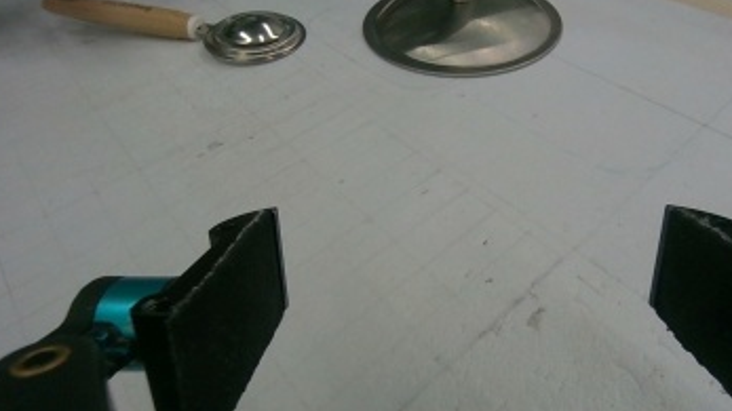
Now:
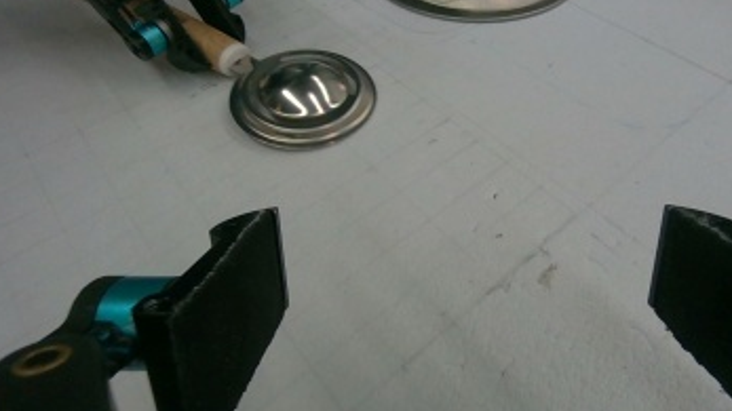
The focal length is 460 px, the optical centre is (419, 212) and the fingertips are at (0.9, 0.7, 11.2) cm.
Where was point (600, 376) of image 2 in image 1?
out of view
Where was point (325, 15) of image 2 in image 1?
[324, 75]
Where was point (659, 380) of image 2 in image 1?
out of view
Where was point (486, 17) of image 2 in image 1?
[473, 72]
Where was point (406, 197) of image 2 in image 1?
[400, 245]
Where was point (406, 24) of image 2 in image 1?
[398, 81]
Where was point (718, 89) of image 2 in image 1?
[693, 133]
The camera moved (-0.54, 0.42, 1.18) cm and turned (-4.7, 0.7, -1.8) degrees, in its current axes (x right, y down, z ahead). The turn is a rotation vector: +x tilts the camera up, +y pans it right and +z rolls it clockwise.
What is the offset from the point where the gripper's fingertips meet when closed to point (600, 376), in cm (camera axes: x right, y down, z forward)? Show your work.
In image 1: out of view, so can't triangulate
Depth by eye ≈ 15.2 cm
Right of the camera = (x - centre x) × depth / focal length = (600 - 419) × 15.2 / 460 = 6.0 cm
Down from the camera = (y - centre y) × depth / focal length = (376 - 212) × 15.2 / 460 = 5.4 cm
From the fingertips = (right, down, depth) - fingertips = (6.0, 5.4, 15.2) - (0.9, 0.7, 11.2) = (5.1, 4.7, 4.0) cm
Between the fingers? no
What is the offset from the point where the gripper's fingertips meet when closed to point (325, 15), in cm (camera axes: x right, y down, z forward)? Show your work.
In image 1: (324, 75)
Lens distortion: small
With the camera's turn undone = (324, 75) rotated by (4.7, -0.7, 1.8) degrees = (320, 29)
Parallax in y = 29 - 15 = 14 px
Pixels from centre = 29 - 212 = -183 px
Depth = (focal length × move down - pixels from centre × move ahead) / parallax = (460 × 0.42 - (-183) × 1.18) / 14 = (193.2 - (-215.94)) / 14 = 409.14 / 14 = 29.2 cm
Right of the camera = (x - centre x) × depth / focal length = (325 - 419) × 29.2 / 460 = -6.0 cm
Down from the camera = (y - centre y) × depth / focal length = (15 - 212) × 29.2 / 460 = -12.5 cm
From the fingertips = (right, down, depth) - fingertips = (-6.0, -12.5, 29.2) - (0.9, 0.7, 11.2) = (-6.9, -13.2, 18.0) cm
Between the fingers? no
